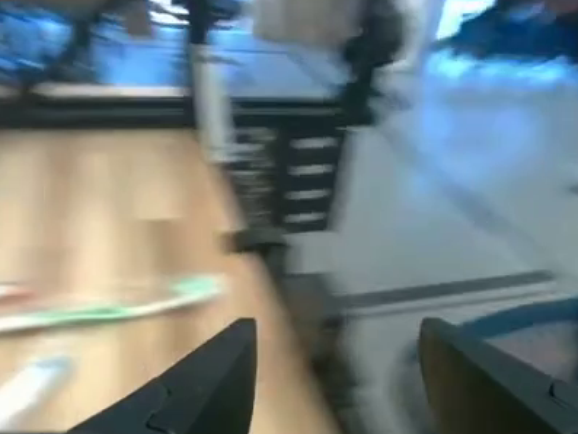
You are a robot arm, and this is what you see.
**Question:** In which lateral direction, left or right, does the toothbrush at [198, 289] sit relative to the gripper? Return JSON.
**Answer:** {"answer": "left"}

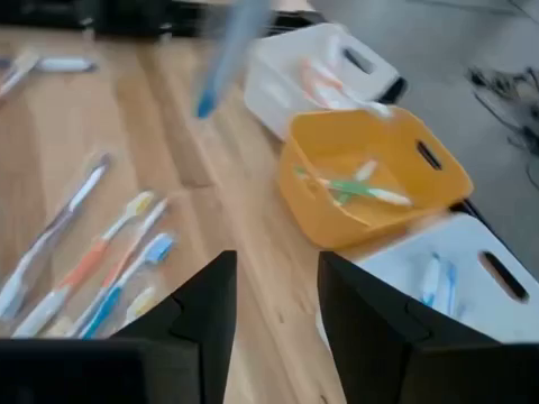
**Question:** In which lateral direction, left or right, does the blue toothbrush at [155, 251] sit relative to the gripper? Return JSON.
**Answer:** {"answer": "left"}

